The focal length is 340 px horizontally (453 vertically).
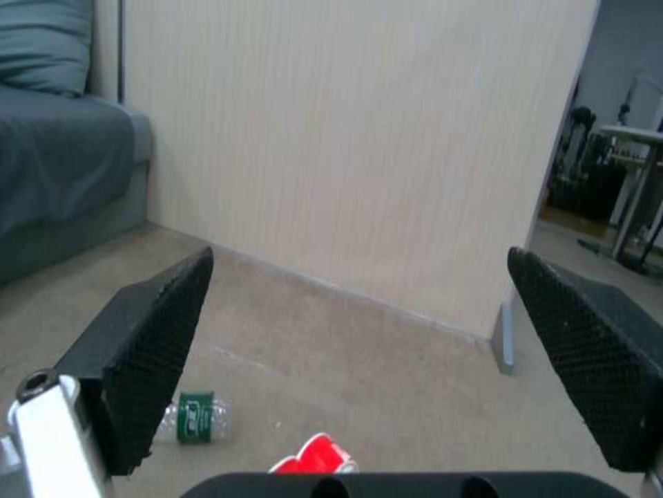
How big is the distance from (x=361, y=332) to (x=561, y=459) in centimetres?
50.9

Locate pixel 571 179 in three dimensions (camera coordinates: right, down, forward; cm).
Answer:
(337.6, -76.5, 474.7)

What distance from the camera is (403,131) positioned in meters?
1.006

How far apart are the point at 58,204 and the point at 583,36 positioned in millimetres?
1348

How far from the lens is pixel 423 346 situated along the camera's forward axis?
100.0cm

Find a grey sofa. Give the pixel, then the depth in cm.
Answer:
(62, 173), 81.1 cm

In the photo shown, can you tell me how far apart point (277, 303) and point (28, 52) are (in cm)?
85.4

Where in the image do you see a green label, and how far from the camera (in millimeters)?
(192, 418), 549 millimeters

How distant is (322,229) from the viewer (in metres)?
1.133

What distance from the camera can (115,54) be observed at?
1102 mm

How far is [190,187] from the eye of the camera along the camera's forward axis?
1.182 meters

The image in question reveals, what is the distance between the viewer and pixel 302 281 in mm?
1155

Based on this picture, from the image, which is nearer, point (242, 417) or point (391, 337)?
point (242, 417)

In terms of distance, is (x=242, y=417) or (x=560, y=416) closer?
(x=242, y=417)

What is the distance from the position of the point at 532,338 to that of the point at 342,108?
906 millimetres

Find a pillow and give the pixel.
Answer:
(45, 41)

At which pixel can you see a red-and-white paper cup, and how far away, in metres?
[318,456], 0.537 metres

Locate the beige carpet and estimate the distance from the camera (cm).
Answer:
(387, 374), 84.3 cm

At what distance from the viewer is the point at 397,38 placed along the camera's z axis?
3.099ft

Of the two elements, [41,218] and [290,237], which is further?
[290,237]

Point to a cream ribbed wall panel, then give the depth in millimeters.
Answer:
(345,152), 1054 millimeters

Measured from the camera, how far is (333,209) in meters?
1.109

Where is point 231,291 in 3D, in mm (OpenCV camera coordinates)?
(-298, 89, 994)
